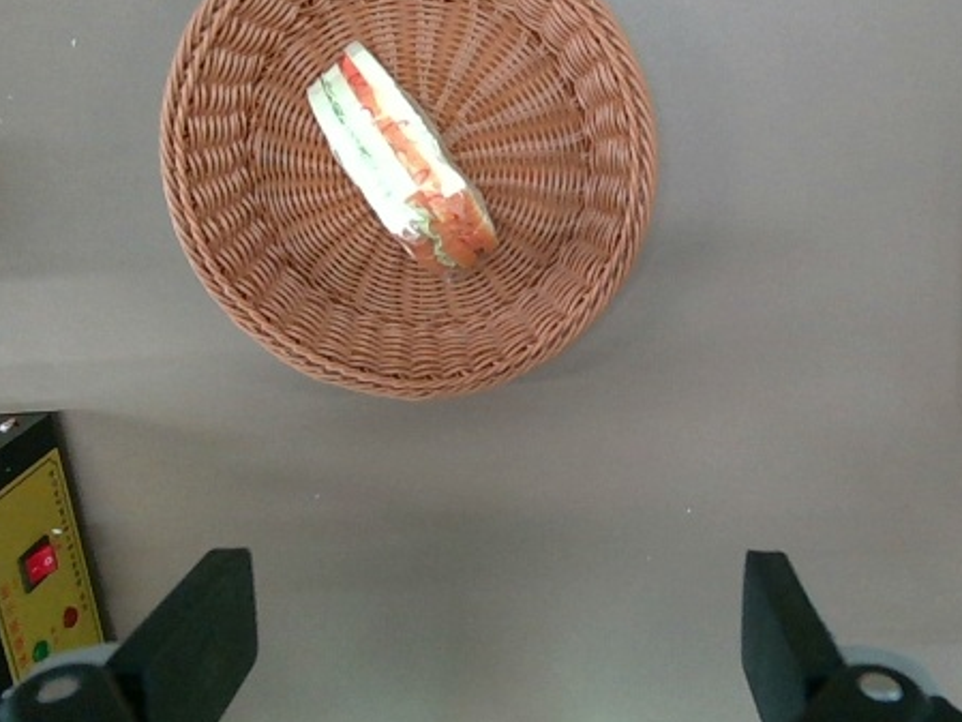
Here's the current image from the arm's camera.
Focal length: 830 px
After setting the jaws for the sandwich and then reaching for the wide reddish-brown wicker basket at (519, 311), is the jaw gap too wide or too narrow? Too narrow.
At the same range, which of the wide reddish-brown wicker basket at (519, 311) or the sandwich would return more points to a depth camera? The wide reddish-brown wicker basket.
